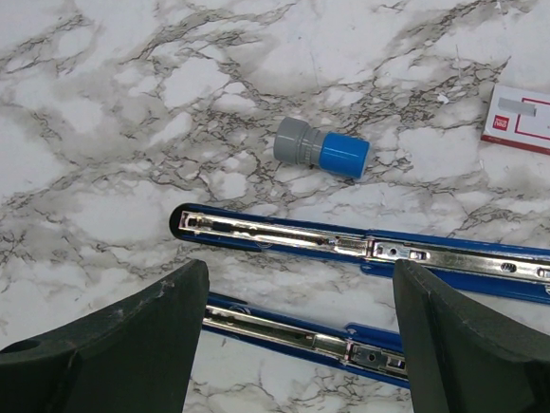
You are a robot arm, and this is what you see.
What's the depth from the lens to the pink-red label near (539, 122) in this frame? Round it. roughly 26 centimeters
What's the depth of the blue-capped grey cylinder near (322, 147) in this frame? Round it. roughly 28 centimeters
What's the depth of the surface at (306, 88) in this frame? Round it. roughly 32 centimeters
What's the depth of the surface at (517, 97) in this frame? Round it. roughly 27 centimeters
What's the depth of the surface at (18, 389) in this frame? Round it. roughly 6 centimeters
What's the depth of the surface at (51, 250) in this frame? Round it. roughly 36 centimeters
